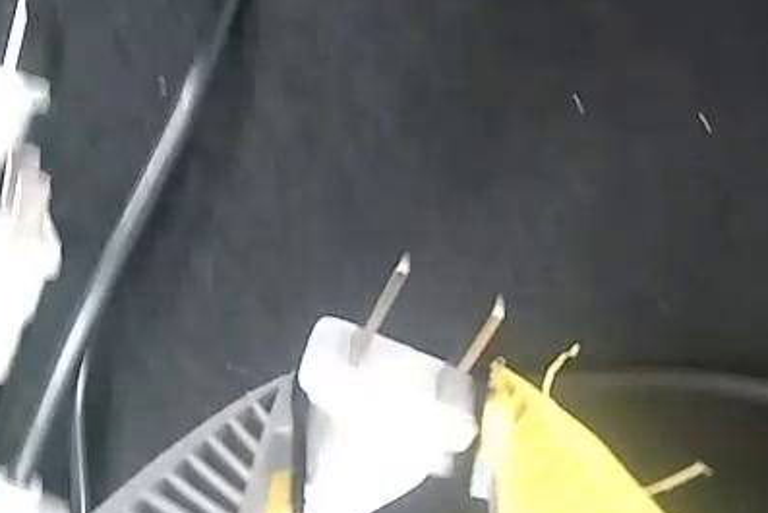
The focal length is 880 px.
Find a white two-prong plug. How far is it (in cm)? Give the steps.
Position in the image: (391, 409)
Edges: (308, 412), (462, 448)
Size in the image = √((462 - 308)² + (448 - 412)²) = 158 px
True size ≈ 2.4 cm
Depth = focal length × true size / size in the image = 880 × 2.4 / 158 = 13.4 cm
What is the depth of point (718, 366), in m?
0.207
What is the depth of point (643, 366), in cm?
20.7
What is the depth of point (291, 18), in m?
0.185
